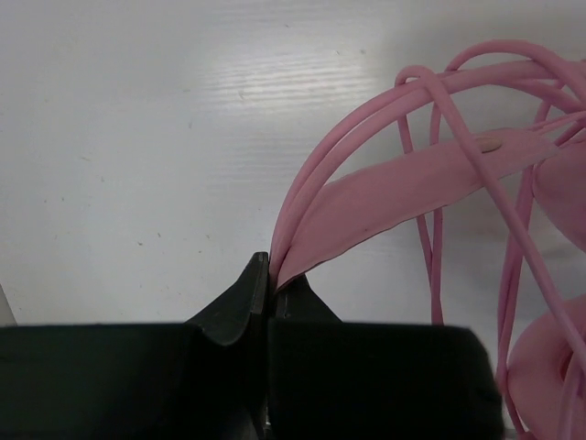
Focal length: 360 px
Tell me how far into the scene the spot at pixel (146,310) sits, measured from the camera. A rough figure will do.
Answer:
I'd say 38 cm.
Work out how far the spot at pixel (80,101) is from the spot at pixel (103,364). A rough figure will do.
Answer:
Around 34 cm, point to point.
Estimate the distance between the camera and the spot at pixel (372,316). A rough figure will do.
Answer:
About 31 cm.
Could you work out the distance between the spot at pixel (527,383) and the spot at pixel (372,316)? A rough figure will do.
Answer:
Estimated: 15 cm.
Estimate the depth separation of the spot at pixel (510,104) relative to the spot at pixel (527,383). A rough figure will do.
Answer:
Around 6 cm deeper.
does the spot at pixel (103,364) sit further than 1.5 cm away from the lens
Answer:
yes
